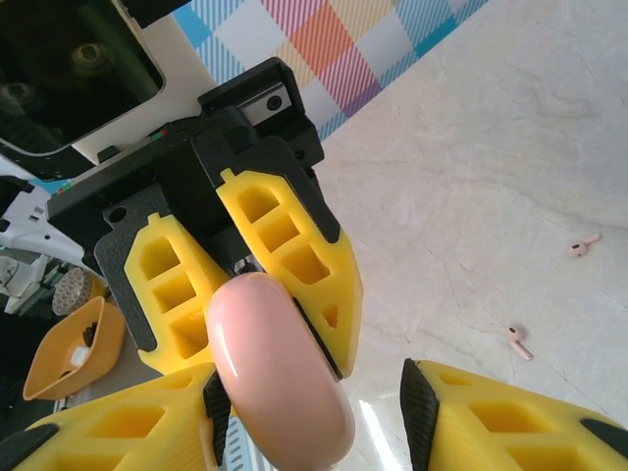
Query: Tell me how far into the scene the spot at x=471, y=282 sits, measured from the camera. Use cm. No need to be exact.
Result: 42 centimeters
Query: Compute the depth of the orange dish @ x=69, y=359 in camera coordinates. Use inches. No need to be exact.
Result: 34 inches
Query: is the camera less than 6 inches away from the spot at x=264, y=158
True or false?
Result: true
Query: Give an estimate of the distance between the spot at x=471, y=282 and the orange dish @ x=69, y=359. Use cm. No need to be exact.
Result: 87 centimeters
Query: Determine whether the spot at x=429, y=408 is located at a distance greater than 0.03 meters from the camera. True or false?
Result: true
